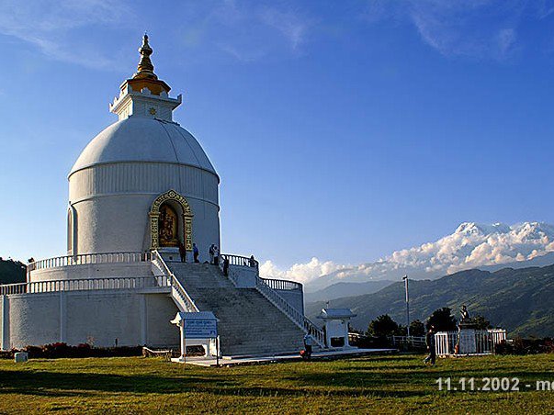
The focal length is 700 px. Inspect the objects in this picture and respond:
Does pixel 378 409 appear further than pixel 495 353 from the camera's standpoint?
No

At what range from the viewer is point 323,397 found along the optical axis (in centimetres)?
1229

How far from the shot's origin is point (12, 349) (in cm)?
2746

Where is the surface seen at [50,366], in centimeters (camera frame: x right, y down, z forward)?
(-670, 471, 2060)

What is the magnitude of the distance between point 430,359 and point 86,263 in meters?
17.6

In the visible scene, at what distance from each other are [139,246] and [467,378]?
2138 centimetres

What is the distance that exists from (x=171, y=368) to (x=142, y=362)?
2.88 metres

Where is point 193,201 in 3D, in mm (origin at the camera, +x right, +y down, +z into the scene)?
(-4149, -296, 34579)

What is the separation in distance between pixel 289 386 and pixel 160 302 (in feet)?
46.3

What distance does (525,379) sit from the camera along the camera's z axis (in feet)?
45.0

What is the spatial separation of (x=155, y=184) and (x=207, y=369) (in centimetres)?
1673

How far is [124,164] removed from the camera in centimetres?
3337

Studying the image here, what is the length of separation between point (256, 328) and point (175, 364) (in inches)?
172

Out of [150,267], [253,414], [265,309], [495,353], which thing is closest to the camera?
[253,414]

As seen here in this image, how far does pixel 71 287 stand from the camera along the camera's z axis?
27610 millimetres

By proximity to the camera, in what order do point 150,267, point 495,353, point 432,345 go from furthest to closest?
1. point 150,267
2. point 495,353
3. point 432,345

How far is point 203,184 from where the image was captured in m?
35.4

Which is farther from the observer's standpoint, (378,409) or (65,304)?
(65,304)

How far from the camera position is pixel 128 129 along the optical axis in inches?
1367

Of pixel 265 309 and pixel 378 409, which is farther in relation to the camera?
pixel 265 309

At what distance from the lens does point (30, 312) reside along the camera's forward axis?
27.7 meters

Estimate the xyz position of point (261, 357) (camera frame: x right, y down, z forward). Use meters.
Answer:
(-0.47, 4.47, 20.75)

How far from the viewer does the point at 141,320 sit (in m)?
26.8
